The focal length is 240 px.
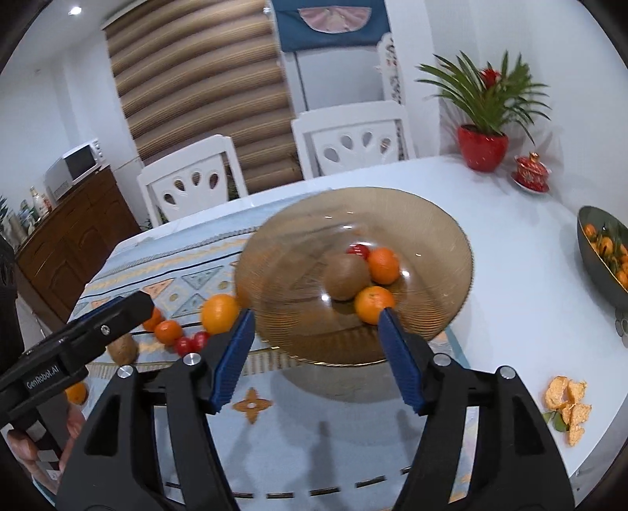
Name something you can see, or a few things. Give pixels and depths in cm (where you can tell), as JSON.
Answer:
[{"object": "kiwi", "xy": [345, 277], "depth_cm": 27.0}, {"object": "brown glass bowl", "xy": [431, 236]}, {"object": "tomato", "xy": [359, 250]}, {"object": "table", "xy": [510, 251], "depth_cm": 30.9}]

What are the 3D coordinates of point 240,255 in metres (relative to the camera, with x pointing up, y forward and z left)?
(-0.004, 0.293, 0.091)

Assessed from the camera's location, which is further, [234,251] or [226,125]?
[226,125]

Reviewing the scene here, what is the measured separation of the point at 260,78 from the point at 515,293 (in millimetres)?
1826

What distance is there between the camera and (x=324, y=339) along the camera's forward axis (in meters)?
0.254

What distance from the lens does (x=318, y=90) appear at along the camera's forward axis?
94.9 centimetres

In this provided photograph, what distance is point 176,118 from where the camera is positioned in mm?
1403

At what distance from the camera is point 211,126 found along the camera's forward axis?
1.515 metres

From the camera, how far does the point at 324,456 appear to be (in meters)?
0.163

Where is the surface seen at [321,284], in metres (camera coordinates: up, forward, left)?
(-0.043, 0.327, -0.010)

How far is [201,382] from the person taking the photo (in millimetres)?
67

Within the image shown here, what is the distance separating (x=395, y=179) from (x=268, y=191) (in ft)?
1.091

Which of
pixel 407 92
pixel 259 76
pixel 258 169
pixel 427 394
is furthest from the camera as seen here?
pixel 258 169

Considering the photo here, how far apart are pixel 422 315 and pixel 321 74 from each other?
1.106m

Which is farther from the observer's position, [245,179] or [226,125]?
[245,179]

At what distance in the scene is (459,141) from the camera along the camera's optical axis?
534mm

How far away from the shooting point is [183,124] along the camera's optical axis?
1446mm

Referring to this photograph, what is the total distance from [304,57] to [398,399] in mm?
1211
